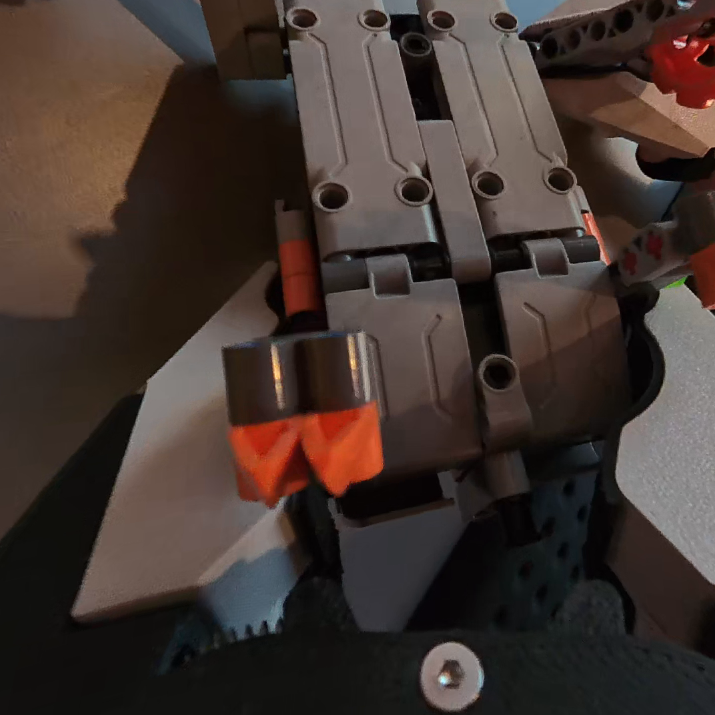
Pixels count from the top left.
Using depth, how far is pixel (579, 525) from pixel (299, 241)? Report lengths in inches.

8.9 inches

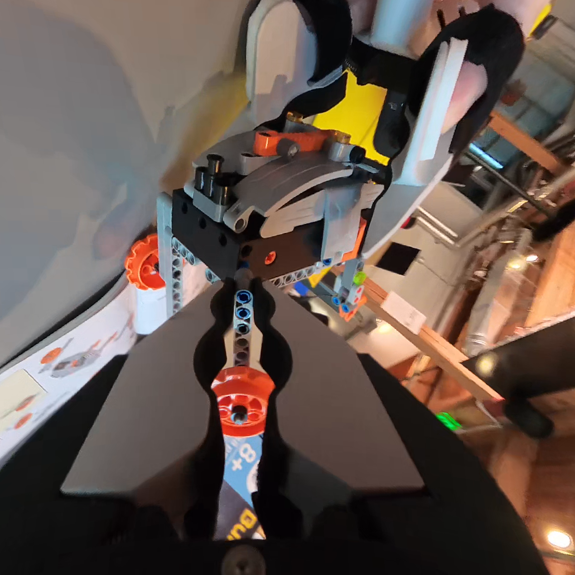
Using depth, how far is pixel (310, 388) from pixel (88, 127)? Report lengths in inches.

4.7 inches

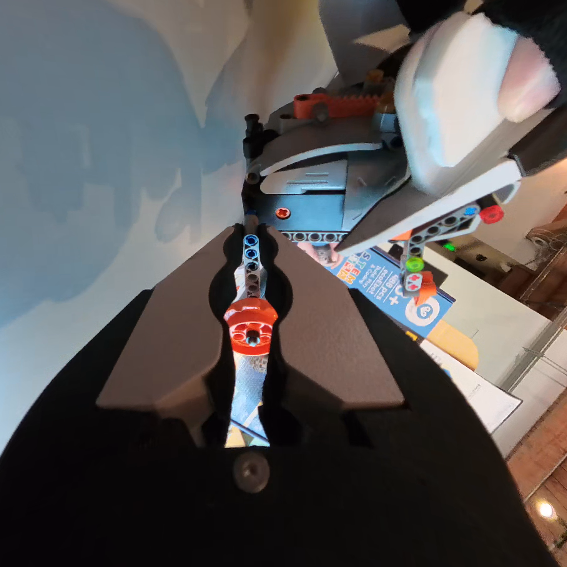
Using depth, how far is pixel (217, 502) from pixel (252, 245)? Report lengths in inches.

4.1 inches

